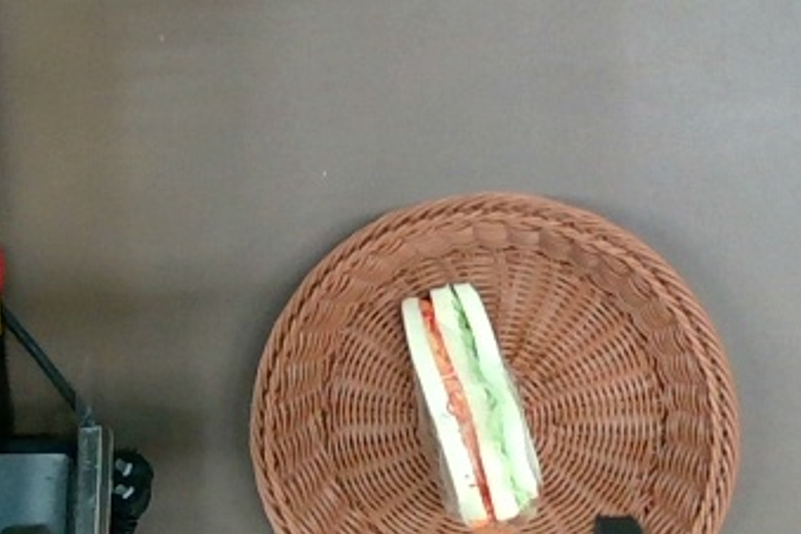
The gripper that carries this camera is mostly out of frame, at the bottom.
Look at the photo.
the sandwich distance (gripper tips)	35.9 cm
